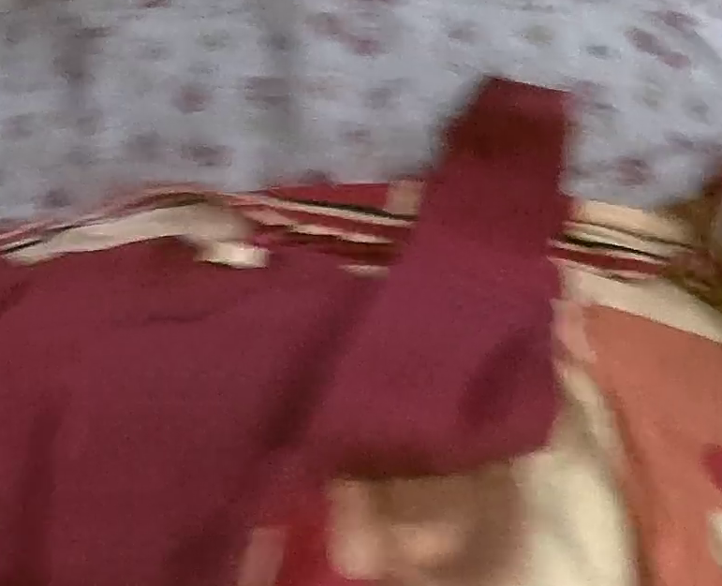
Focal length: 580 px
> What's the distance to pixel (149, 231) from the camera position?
About 490mm.
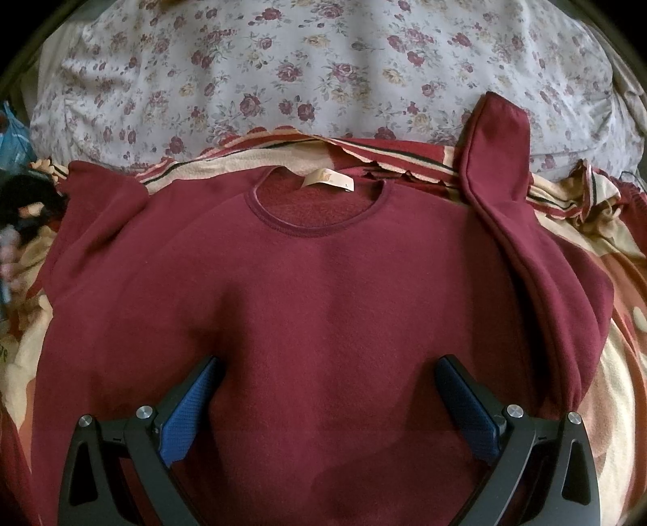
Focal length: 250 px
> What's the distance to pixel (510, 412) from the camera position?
About 60mm.
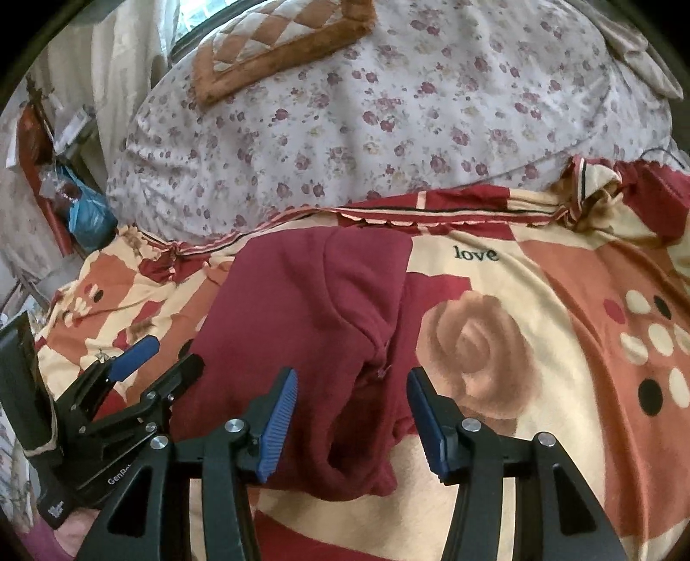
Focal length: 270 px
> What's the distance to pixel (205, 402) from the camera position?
About 157mm.
